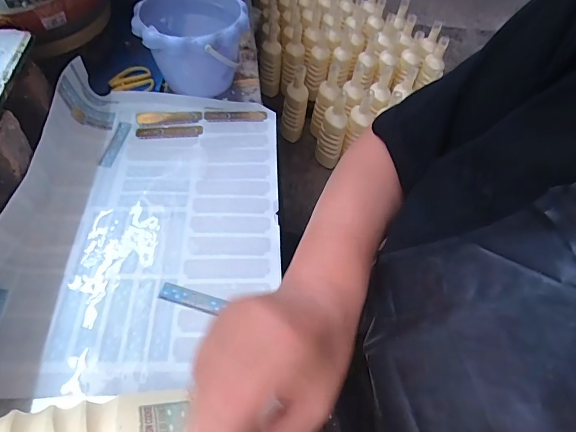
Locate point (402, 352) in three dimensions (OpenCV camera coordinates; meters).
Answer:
(0.075, 0.090, 0.250)

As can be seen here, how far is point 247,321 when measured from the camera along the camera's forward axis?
20.3 cm

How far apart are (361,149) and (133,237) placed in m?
0.276

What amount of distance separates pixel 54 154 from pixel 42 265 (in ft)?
0.460

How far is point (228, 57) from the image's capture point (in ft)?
1.682

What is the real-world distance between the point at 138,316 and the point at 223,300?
0.087 metres

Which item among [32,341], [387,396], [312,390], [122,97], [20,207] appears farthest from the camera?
[122,97]

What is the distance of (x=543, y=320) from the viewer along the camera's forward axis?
193 millimetres

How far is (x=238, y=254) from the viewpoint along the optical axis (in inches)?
17.07

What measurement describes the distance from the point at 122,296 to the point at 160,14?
1.411ft

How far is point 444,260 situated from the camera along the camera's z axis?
24.6cm

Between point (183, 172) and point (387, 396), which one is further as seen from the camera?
point (183, 172)

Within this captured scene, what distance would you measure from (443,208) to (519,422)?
5.25 inches

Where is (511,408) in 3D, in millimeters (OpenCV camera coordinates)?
(117, 101, 200)

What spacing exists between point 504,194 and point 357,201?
120mm

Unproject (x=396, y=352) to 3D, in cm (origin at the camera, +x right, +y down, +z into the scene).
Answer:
(7.2, 9.2, 25.4)

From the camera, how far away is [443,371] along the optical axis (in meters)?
0.229

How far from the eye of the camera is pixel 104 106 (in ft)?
1.798

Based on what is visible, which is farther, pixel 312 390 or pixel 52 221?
pixel 52 221

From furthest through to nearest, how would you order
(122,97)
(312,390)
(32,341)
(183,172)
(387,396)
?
(122,97) → (183,172) → (32,341) → (387,396) → (312,390)

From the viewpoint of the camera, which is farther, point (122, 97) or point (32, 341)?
point (122, 97)

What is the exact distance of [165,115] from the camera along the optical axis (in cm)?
54.9

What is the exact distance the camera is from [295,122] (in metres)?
1.254
